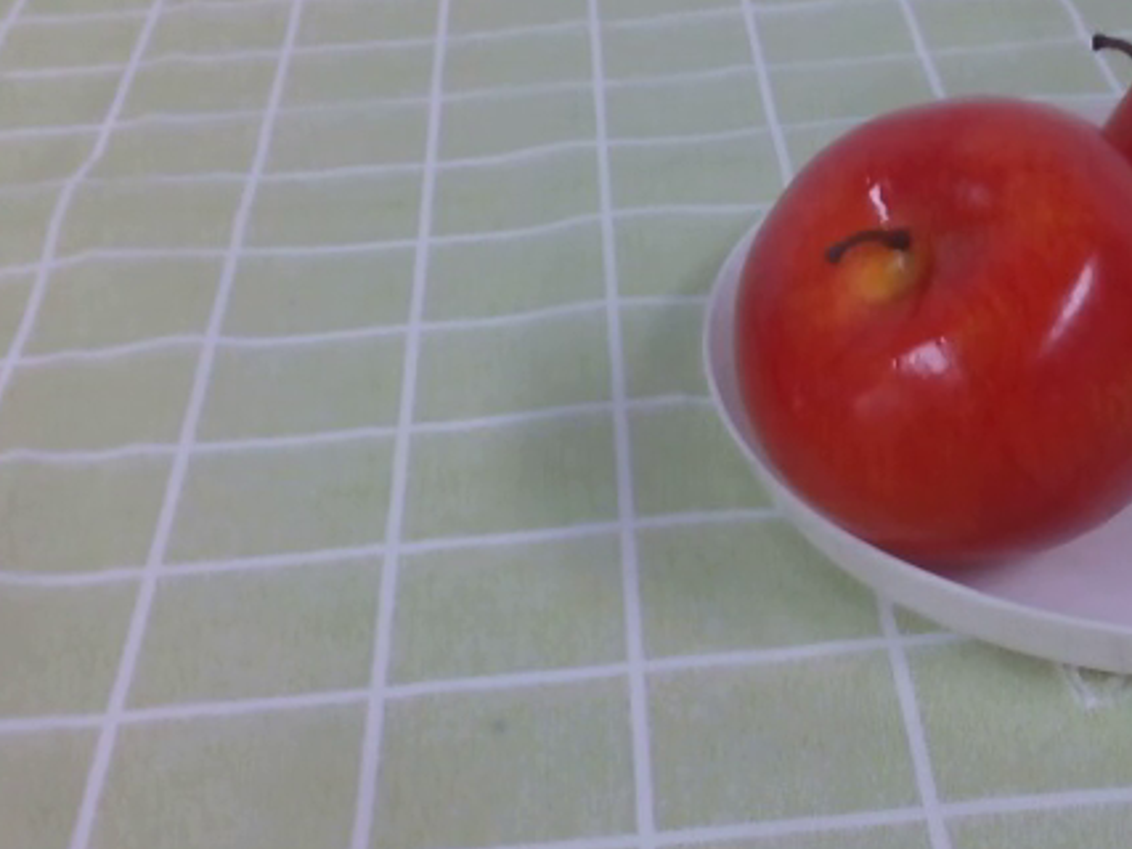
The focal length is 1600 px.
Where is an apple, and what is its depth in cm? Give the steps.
Location: (971, 314)
Edges: (926, 105), (1015, 552)
Apparent size = √((1015 - 926)² + (552 - 105)²) = 456 px
Actual size ≈ 8.0 cm
Distance from the camera = focal length · actual size / apparent size = 1600 · 8.0 / 456 = 28.1 cm
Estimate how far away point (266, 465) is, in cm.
35.5
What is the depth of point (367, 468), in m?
0.352
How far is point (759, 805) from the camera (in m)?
0.275
